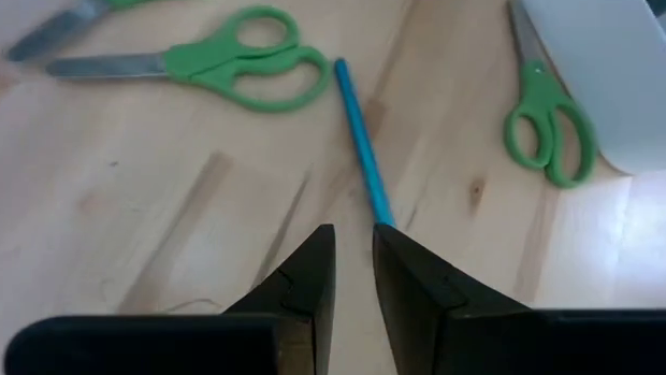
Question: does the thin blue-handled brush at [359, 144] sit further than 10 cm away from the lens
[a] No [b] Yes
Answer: b

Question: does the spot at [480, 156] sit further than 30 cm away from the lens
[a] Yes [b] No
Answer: b

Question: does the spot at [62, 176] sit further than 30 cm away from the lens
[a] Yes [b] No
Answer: b

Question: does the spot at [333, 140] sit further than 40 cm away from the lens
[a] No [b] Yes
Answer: a

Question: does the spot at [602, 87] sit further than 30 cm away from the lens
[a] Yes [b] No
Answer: b

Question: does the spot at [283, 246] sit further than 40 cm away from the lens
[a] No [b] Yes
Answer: a

